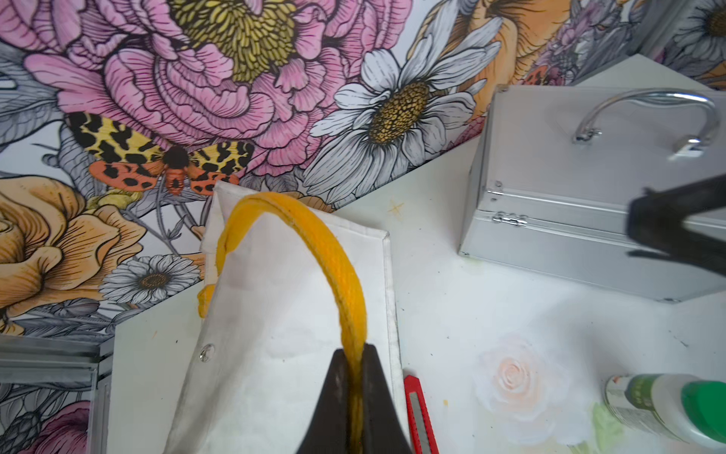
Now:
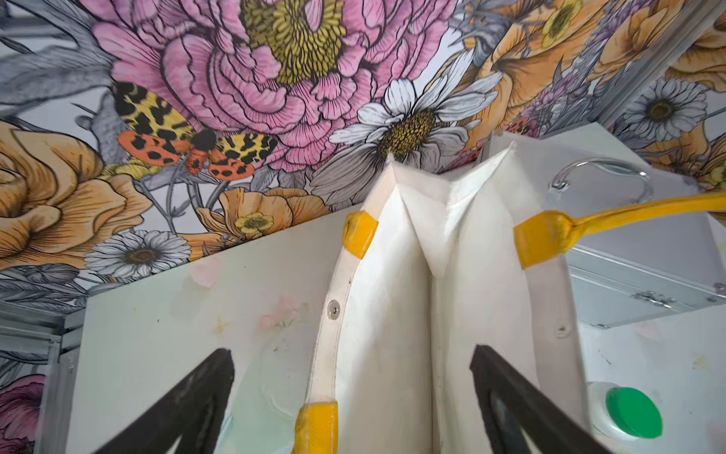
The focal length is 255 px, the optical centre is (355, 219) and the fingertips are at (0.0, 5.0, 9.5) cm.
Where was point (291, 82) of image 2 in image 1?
[250, 78]
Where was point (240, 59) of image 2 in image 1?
[186, 64]
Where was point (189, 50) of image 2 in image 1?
[129, 65]
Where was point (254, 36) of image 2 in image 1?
[193, 35]
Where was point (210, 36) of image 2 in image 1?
[145, 45]
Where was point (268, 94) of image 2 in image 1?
[228, 96]
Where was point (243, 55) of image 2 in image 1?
[188, 59]
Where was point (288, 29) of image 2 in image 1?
[228, 19]
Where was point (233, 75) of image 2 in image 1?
[184, 82]
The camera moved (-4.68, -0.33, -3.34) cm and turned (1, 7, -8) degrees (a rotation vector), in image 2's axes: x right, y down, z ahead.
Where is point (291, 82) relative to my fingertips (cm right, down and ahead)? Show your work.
Match in image 1: (250, 78)
Lens distortion: small
Corrected for the turn = (250, 78) rotated by (-1, -7, 8) degrees = (235, 60)
Shift in x = 235 - 291 = -56 px
Pixels from centre = 235 - 355 = -120 px
Depth = (focal length · move right - pixels from centre · move ahead) / shift = (255 · (-4.68) - (-120) · (-3.34)) / (-56) = (-1193.4 - 400.8) / (-56) = -1594.2 / (-56) = 28.5 cm
Right of the camera ≈ -7.1 cm
Down from the camera ≈ -14.4 cm
From the fingertips = (right, down, depth) - fingertips = (-7.1, -14.4, 28.5) - (0.0, 5.0, 9.5) = (-7.1, -19.4, 19.0) cm
Is that point where the fingertips would close? no
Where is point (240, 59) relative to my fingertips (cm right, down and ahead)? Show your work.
Match in image 1: (186, 64)
Lens distortion: small
Corrected for the turn = (186, 64) rotated by (-1, -7, 8) degrees = (165, 31)
Shift in x = 165 - 240 = -75 px
Pixels from centre = 165 - 355 = -190 px
Depth = (focal length · move right - pixels from centre · move ahead) / shift = (255 · (-4.68) - (-190) · (-3.34)) / (-75) = (-1193.4 - 634.6) / (-75) = -1828 / (-75) = 24.4 cm
Right of the camera ≈ -10.9 cm
Down from the camera ≈ -14.4 cm
From the fingertips = (right, down, depth) - fingertips = (-10.9, -14.4, 24.4) - (0.0, 5.0, 9.5) = (-10.9, -19.4, 14.9) cm
Is that point where the fingertips would close? no
